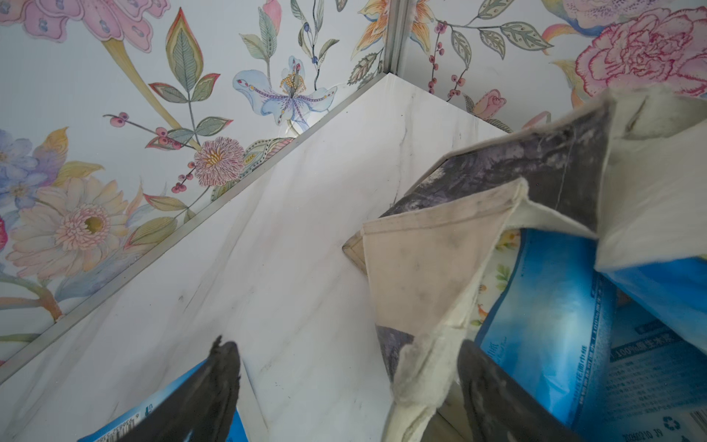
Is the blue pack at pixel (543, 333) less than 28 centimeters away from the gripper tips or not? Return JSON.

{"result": true}

